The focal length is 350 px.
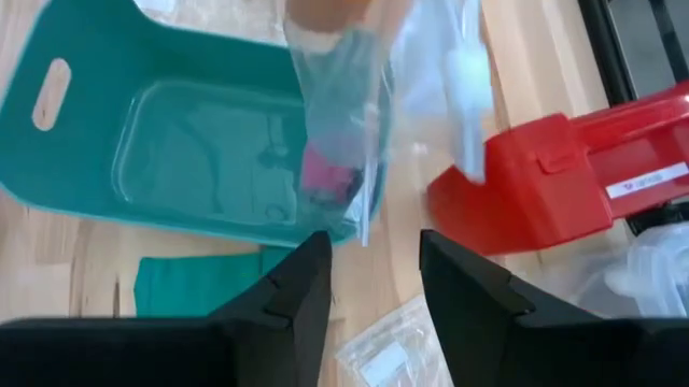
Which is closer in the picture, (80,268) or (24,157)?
(24,157)

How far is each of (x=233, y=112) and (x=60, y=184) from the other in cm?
16.8

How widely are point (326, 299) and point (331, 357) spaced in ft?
0.918

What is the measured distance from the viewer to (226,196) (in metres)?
0.356

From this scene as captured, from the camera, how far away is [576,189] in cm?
22.1

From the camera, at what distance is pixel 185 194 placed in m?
0.352

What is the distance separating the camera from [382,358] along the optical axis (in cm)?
33.0

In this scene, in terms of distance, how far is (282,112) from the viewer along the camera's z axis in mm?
382

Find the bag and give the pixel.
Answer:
(343, 118)

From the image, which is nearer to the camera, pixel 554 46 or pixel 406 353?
pixel 406 353

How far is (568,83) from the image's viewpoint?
43.7 centimetres

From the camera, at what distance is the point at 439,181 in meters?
0.326

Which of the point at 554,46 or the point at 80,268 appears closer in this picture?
the point at 80,268

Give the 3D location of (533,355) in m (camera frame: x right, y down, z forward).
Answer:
(0.029, 0.025, 0.052)

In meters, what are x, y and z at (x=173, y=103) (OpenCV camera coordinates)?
(-0.180, -0.095, 0.371)

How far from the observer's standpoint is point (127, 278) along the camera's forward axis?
335 millimetres

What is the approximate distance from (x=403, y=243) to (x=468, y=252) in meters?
0.291

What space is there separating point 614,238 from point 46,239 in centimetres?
59.9
